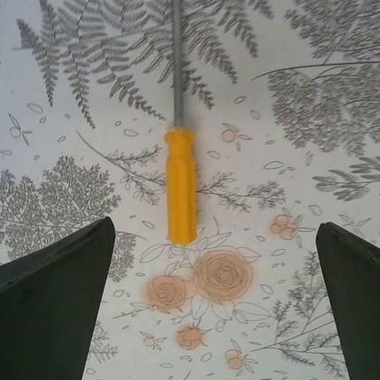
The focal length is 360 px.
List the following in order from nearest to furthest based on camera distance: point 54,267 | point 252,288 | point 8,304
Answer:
point 8,304
point 54,267
point 252,288

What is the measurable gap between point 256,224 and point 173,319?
0.300ft

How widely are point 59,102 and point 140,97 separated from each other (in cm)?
4.9

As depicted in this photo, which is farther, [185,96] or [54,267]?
[185,96]

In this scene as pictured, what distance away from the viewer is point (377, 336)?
0.089 meters

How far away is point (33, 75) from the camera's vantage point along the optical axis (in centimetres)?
21.4

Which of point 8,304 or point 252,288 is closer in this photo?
point 8,304

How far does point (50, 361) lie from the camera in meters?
0.099

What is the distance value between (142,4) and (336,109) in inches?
4.80

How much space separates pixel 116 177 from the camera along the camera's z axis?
226 mm

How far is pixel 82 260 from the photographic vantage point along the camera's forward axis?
11.9 centimetres

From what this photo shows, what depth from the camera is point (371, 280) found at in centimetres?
9.3

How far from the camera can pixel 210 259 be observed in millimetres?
234

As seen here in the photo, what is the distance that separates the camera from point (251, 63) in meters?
0.194

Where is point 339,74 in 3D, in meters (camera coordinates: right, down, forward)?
(0.082, -0.064, 0.189)

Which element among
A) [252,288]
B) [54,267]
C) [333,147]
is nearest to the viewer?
[54,267]

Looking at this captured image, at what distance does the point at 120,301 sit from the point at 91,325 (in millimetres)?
130

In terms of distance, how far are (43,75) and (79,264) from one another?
5.57 inches

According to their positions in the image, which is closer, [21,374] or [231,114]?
[21,374]

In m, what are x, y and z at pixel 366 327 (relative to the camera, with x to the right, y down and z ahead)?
(0.049, 0.039, 0.096)

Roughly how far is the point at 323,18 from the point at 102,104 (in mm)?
132

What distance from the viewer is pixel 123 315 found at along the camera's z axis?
0.841 feet

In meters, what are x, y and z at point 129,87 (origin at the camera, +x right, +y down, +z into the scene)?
(-0.035, -0.060, 0.208)
